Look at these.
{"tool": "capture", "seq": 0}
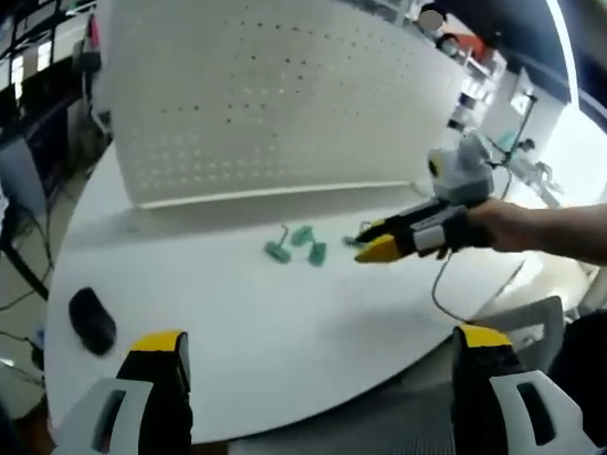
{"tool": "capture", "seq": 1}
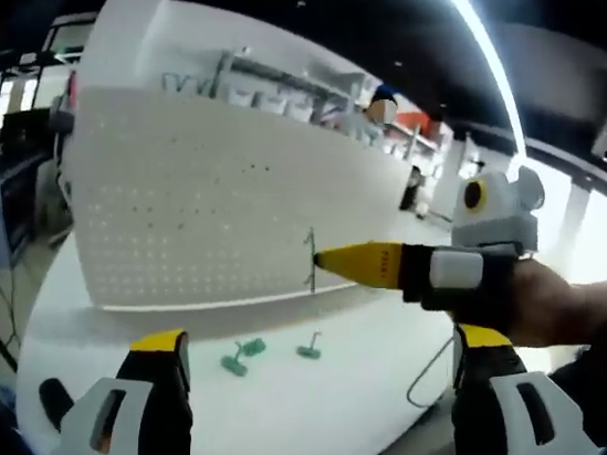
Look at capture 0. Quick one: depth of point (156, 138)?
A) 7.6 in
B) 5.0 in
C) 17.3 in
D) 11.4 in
D
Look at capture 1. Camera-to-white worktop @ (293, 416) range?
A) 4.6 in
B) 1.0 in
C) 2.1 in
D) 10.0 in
D
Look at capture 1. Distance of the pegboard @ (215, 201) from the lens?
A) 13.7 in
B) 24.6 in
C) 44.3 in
A
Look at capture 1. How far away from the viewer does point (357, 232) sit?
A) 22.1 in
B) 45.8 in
A
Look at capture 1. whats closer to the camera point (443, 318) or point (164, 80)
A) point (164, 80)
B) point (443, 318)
B
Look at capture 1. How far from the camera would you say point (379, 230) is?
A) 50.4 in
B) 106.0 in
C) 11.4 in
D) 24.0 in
D
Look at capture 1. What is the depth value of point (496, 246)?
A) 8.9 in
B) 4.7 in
B
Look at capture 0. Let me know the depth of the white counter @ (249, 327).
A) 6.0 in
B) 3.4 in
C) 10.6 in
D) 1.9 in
C
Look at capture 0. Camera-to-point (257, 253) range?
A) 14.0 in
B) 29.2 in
A
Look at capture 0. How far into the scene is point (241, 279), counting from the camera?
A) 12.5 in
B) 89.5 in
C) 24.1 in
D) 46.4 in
A
